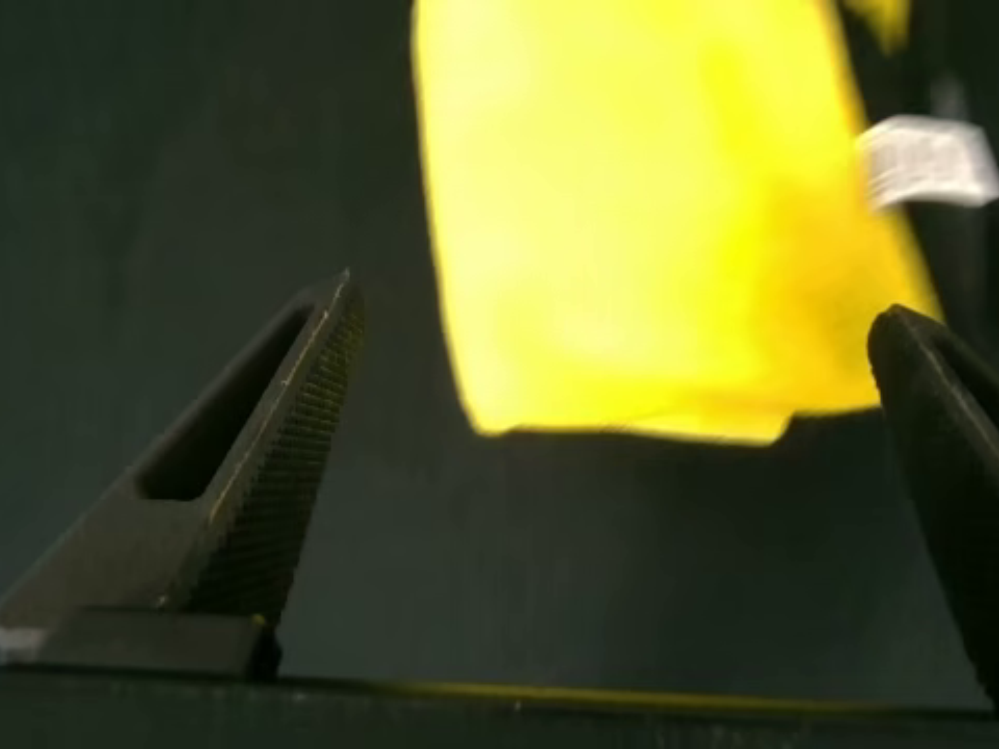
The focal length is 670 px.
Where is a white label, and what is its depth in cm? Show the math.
Location: (927, 152)
Edges: (867, 161), (992, 159)
Size in the image = sqrt((992 - 867)^2 + (161 - 159)^2) = 125 px
Real size: about 4.2 cm
Depth = focal length * real size / size in the image = 670 * 4.2 / 125 = 22.5 cm
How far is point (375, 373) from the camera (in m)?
0.26
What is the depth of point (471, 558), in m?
0.28
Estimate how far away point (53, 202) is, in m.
0.25
